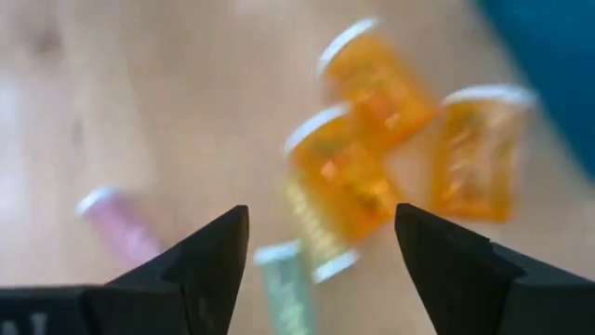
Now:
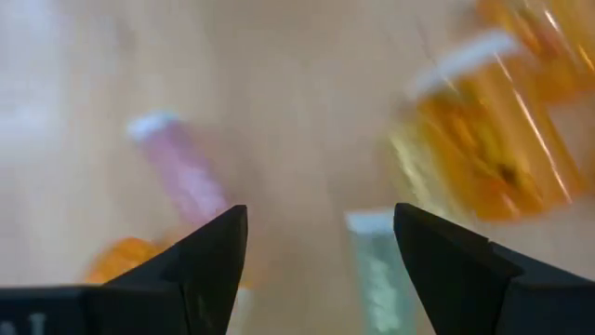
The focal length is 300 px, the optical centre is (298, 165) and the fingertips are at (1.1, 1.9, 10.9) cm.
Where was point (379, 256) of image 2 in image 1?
[287, 278]
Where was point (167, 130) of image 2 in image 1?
[112, 200]
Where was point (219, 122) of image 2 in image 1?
[154, 188]
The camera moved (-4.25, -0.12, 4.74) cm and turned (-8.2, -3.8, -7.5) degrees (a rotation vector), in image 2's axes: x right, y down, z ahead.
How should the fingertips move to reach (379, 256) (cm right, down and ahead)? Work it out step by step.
Same point in image 1: (287, 278)
Lens distortion: small
With the camera's turn undone = (287, 278) rotated by (8.2, 3.8, 7.5) degrees = (296, 230)
Disparity in x = 296 - 379 = -83 px
Pixels from centre = 296 - 298 = -2 px
Depth = (focal length * move right - pixels from centre * move ahead) / disparity = (300 * (-4.25) - (-2) * 4.74) / (-83) = (-1275 - (-9.48)) / (-83) = -1265.52 / (-83) = 15.2 cm
Right of the camera = (x - centre x) * depth / focal length = (379 - 298) * 15.2 / 300 = 4.1 cm
Down from the camera = (y - centre y) * depth / focal length = (256 - 165) * 15.2 / 300 = 4.6 cm
Offset = (right, down, depth) - fingertips = (4.1, 4.6, 15.2) - (1.1, 1.9, 10.9) = (3.0, 2.7, 4.3) cm
Between the fingers? no
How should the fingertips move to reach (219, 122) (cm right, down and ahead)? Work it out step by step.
Same point in image 1: (154, 188)
Lens distortion: small
With the camera's turn undone = (154, 188) rotated by (8.2, 3.8, 7.5) degrees = (178, 128)
Disparity in x = 178 - 219 = -41 px
Pixels from centre = 178 - 298 = -120 px
Depth = (focal length * move right - pixels from centre * move ahead) / disparity = (300 * (-4.25) - (-120) * 4.74) / (-41) = (-1275 - (-568.8)) / (-41) = -706.2 / (-41) = 17.2 cm
Right of the camera = (x - centre x) * depth / focal length = (219 - 298) * 17.2 / 300 = -4.5 cm
Down from the camera = (y - centre y) * depth / focal length = (122 - 165) * 17.2 / 300 = -2.5 cm
Offset = (right, down, depth) - fingertips = (-4.5, -2.5, 17.2) - (1.1, 1.9, 10.9) = (-5.6, -4.4, 6.3) cm
Between the fingers? no
